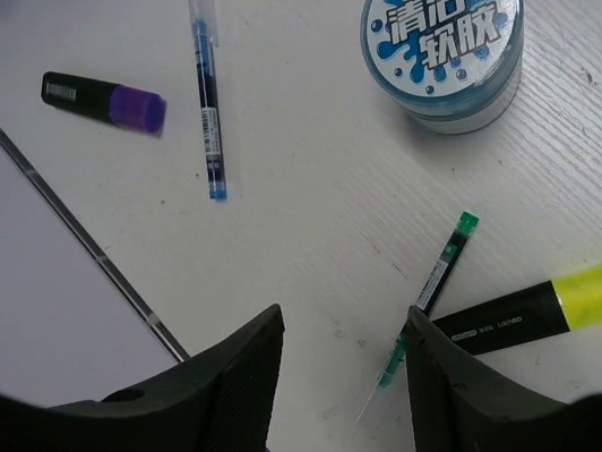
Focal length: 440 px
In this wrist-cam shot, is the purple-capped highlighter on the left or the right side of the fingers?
left

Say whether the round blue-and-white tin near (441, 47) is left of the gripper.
Nope

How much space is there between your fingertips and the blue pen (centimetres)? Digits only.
23.2

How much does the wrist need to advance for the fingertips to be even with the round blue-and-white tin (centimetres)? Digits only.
9.3

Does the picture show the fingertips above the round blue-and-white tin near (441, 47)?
Nope

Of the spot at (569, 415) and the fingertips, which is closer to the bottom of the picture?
The spot at (569, 415)

